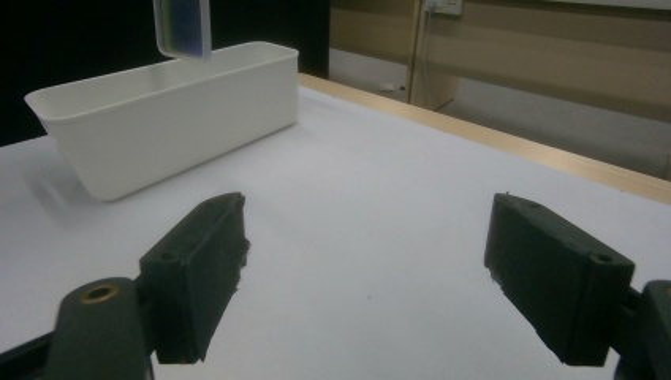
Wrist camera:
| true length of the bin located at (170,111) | 0.259 metres |
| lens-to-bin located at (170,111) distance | 0.338 metres |
